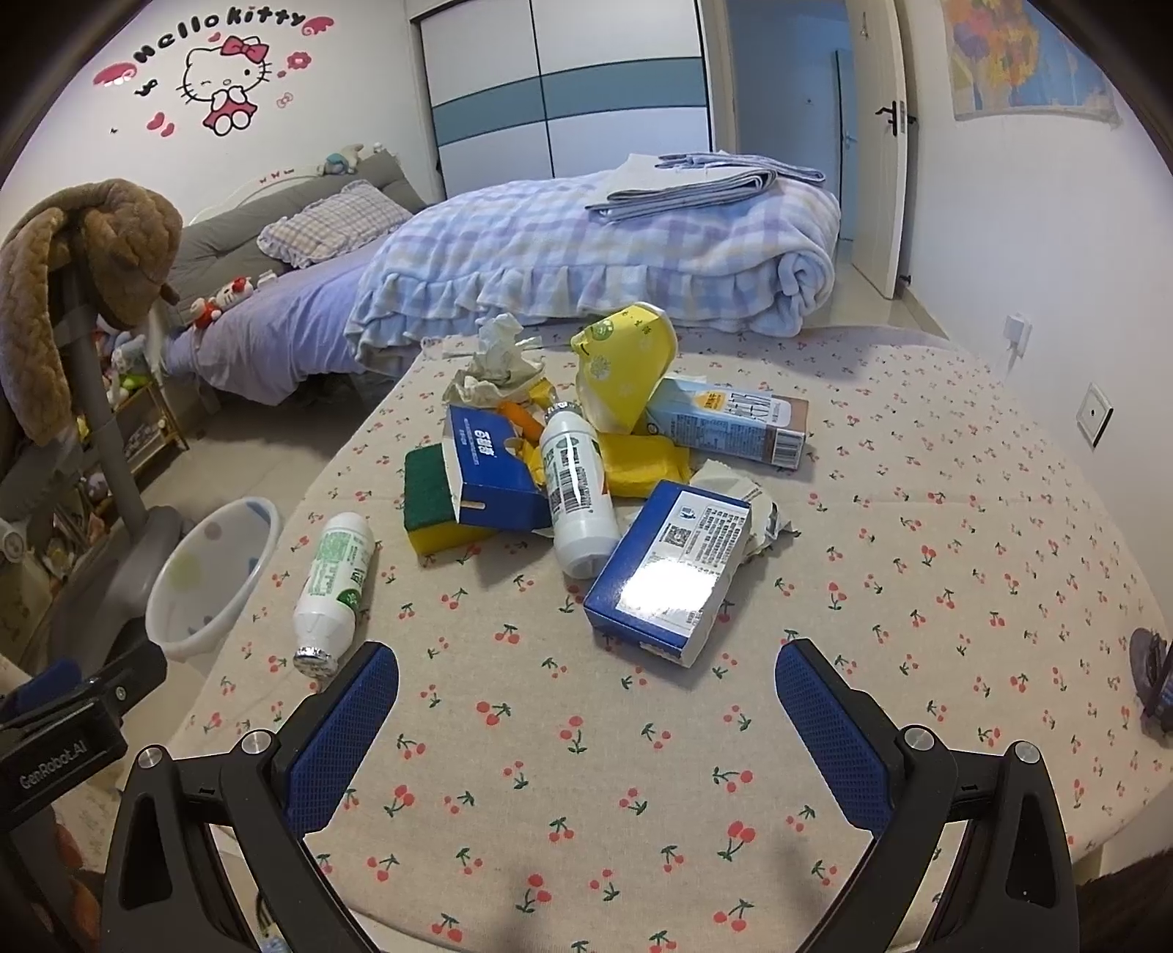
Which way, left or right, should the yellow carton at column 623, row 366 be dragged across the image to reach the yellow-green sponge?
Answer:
left
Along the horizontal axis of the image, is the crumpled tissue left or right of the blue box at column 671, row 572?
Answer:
left
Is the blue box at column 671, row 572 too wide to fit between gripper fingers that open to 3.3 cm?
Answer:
yes
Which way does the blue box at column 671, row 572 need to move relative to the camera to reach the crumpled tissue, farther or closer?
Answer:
farther
